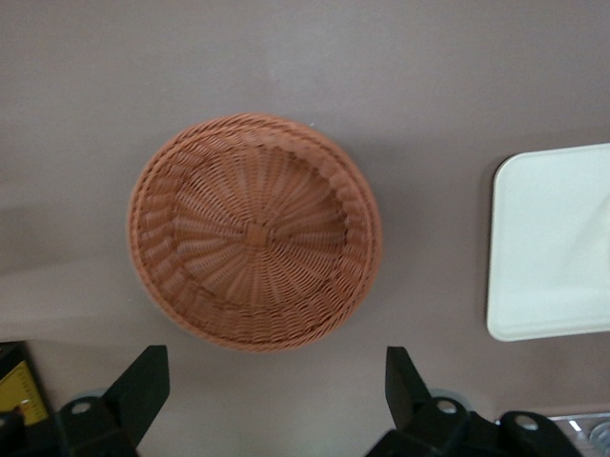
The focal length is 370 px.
[request] Depth reading at the basket at pixel (255, 231)? Tell me briefly.
[reply] About 46.2 cm from the camera.
[request] Is the separation between the spot at pixel (294, 270) and the camera under 120 cm? Return a boolean.
[reply] true
[request] What is the depth value of the tray at pixel (553, 239)? Tell me briefly.
[reply] The depth is 48.2 cm.
[request] how far is it the basket at pixel (255, 231) to the spot at pixel (294, 270)
Tell me briefly.
[reply] Straight line: 7.2 cm.
